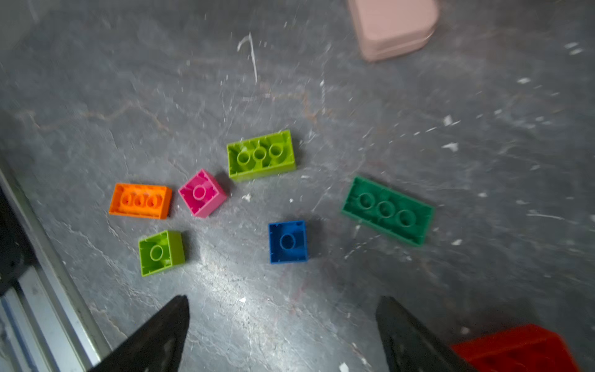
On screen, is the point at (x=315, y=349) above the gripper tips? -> no
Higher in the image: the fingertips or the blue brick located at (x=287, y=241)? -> the blue brick located at (x=287, y=241)
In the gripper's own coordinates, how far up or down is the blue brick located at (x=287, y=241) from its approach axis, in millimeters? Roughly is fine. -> 39 down
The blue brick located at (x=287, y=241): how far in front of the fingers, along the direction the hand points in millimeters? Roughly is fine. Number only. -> 87
